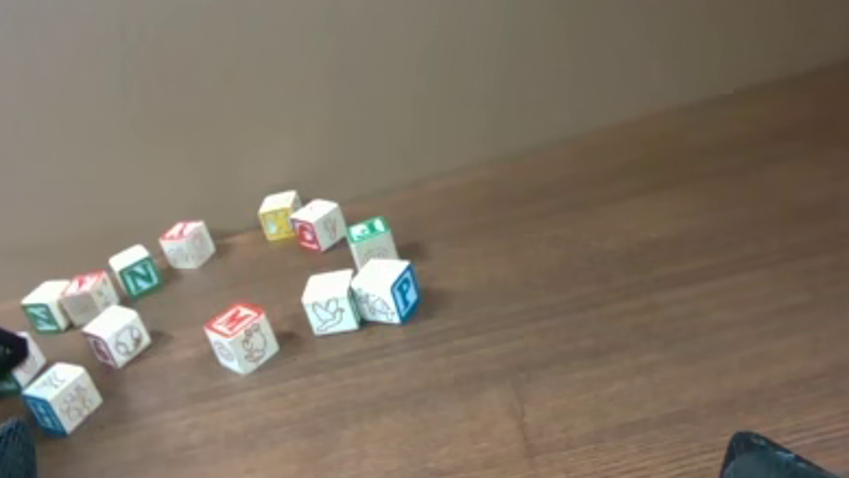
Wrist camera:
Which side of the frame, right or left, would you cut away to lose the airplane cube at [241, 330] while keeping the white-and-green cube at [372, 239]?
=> left
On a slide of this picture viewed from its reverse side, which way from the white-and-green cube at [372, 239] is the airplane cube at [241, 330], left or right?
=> right
